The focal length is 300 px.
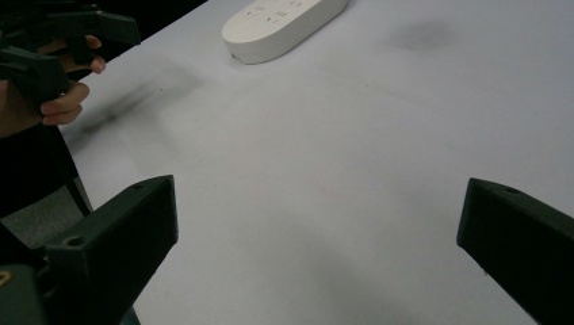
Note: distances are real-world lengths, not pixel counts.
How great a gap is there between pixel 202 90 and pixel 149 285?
8.90 inches

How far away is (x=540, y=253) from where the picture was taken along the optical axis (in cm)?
6.7

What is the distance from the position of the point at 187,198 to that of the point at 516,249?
227mm

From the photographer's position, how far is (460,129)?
0.695 feet

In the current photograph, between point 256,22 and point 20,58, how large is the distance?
23.1cm

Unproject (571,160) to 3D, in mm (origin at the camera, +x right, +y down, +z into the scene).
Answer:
(170, -1, 175)

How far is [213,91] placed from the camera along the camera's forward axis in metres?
0.343

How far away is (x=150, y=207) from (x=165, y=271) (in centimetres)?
15.8

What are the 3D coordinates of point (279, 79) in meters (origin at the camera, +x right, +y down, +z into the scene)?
(-0.008, -0.090, 0.318)

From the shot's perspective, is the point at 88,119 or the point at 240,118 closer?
the point at 240,118

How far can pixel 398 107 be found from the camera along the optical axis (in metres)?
0.243

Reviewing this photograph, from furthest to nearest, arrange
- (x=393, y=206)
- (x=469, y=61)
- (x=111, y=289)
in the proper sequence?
(x=469, y=61)
(x=393, y=206)
(x=111, y=289)

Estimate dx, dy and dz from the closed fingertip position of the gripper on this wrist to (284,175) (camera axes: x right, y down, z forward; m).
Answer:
(-0.010, 0.004, 0.122)

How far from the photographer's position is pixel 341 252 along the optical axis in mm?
183

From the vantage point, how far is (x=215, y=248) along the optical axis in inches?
8.34

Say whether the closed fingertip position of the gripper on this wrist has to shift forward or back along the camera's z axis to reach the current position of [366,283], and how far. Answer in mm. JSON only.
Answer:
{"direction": "forward", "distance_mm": 55}

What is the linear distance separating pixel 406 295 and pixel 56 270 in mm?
158

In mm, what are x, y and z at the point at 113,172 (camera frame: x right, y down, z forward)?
(-180, 11, 303)

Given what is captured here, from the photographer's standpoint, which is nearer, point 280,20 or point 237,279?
point 237,279

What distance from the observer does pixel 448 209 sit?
17.9 centimetres

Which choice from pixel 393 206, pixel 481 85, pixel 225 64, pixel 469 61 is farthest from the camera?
pixel 225 64

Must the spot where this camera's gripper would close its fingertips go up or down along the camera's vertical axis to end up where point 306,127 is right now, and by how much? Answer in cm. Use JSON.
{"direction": "up", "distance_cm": 3.7}

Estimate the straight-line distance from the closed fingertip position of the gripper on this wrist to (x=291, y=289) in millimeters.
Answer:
97

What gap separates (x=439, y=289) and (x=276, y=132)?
0.173 meters

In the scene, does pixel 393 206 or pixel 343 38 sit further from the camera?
pixel 343 38

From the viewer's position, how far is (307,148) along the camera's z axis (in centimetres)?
24.5

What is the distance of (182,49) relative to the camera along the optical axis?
0.442 m
